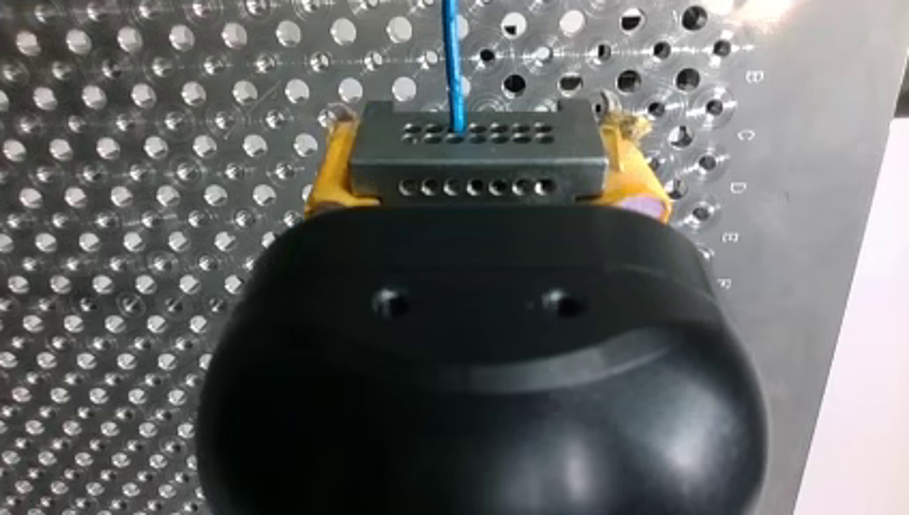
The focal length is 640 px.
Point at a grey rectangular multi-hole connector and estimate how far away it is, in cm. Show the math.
Location: (526, 157)
Endpoints: (352, 153), (605, 153)
Apparent size = 605 - 352 = 253 px
True size ≈ 4.7 cm
Distance from the camera = focal length · true size / apparent size = 640 · 4.7 / 253 = 11.9 cm
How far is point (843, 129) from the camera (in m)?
0.231
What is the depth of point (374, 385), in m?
0.069
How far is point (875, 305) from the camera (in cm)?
26.3
